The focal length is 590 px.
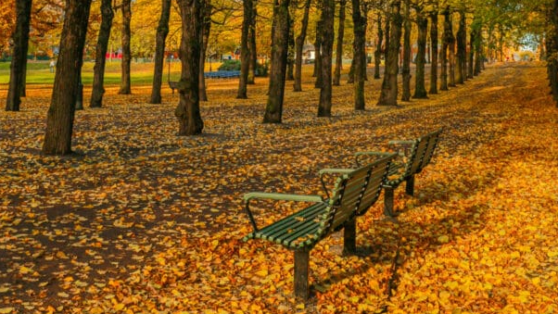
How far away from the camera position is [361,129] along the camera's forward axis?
19036mm

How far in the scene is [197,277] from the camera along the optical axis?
6.12 meters

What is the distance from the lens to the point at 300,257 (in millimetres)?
5506

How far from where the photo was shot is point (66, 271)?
20.1 feet

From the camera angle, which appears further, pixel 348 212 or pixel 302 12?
pixel 302 12

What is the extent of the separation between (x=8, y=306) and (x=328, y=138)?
489 inches

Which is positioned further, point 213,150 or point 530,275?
point 213,150

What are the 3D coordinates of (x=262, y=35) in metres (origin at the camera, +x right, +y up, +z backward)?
(-1.26, 9.43, -45.79)

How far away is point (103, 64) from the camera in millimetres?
25566

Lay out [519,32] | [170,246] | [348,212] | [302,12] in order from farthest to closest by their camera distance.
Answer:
1. [302,12]
2. [519,32]
3. [170,246]
4. [348,212]

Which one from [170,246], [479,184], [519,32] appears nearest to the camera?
[170,246]

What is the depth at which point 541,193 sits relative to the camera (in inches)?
383

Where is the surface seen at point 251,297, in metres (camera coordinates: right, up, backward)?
(-0.26, -1.35, -5.60)

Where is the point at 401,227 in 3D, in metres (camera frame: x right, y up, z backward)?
(1.69, -0.97, -8.02)

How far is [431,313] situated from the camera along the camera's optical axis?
5224mm

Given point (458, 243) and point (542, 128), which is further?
point (542, 128)

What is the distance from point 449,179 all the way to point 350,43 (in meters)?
49.1

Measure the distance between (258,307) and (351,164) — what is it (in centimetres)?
743

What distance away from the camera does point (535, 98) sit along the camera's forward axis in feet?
103

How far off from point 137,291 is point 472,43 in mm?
45305

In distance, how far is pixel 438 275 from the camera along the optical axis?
244 inches

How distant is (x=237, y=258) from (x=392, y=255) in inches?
71.6

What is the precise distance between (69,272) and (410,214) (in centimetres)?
485
